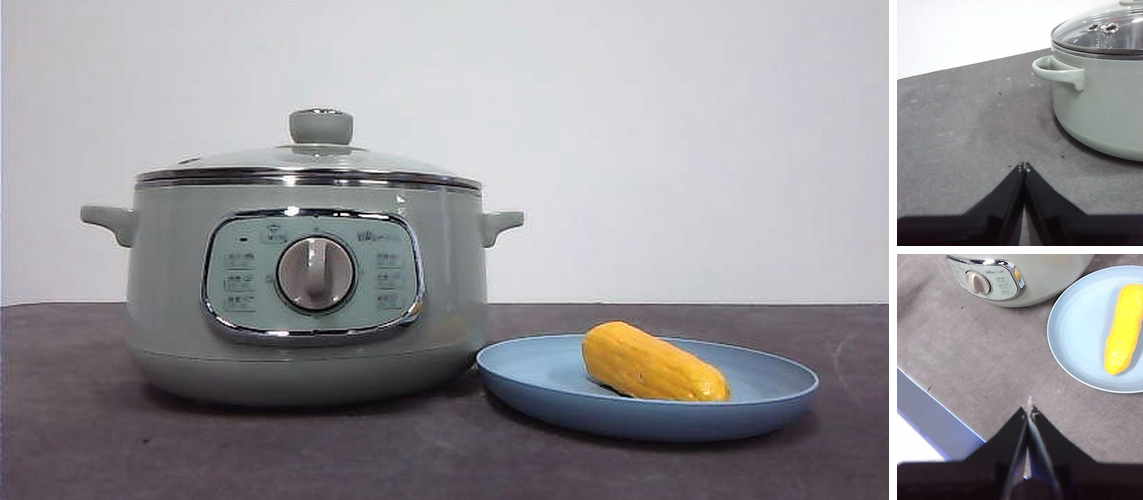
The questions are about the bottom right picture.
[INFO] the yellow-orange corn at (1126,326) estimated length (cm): 12.9
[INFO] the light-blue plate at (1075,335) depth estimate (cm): 37.5
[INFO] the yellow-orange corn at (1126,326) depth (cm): 32.6
